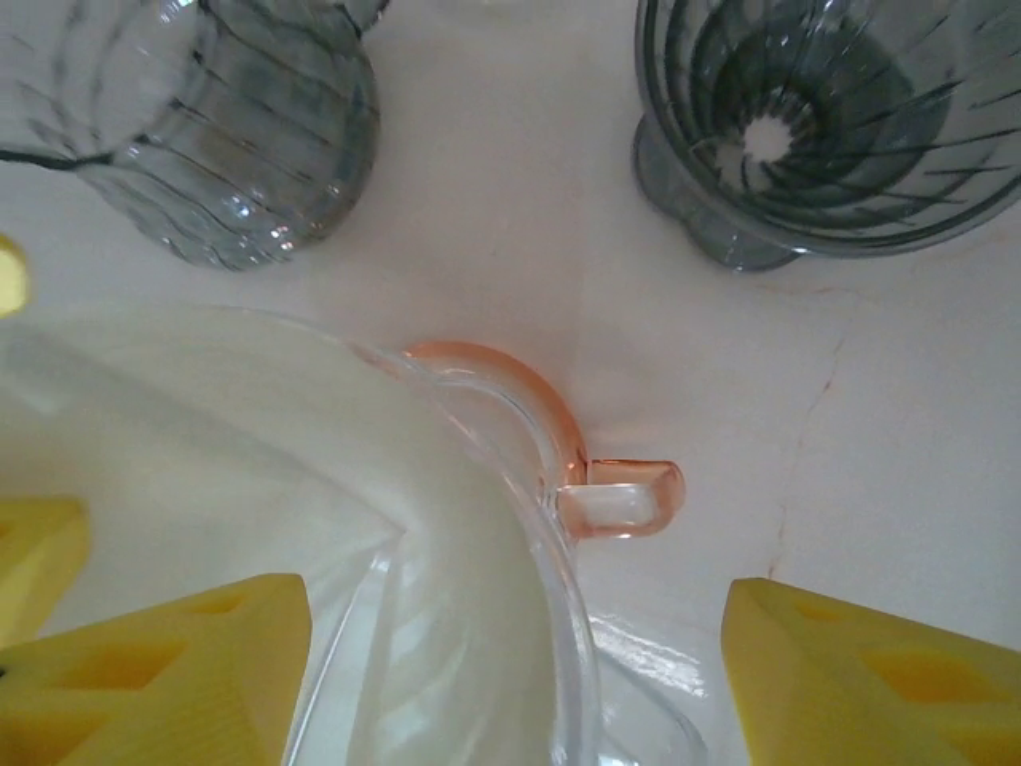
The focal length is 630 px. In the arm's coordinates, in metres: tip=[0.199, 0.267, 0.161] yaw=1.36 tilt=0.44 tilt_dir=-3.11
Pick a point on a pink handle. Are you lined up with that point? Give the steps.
Pink handle: at (614, 495)
Going straight down, the gripper lands at: (557, 459)
Error right in the image ≈ 0.018 m
Error up in the image ≈ 0.000 m
Image right, in the arm's axes = (cos(yaw), sin(yaw)) = (cos(1.36), sin(1.36)) = (0.209, 0.978)
Image up, in the arm's axes = (-sin(yaw), cos(yaw)) = (-0.978, 0.209)
Move = error right × image right + error up × image up = 0.018 × (0.209, 0.978) + 0.000 × (-0.978, 0.209) = (0.004, 0.018) m
Target = tip + move = (0.199, 0.267) + (0.004, 0.018) = (0.203, 0.285) m
Length of the move = √(0.004² + 0.018²) = 0.018 m
Lined up (within 0.02 m)? 0.018 < 0.02, so yes
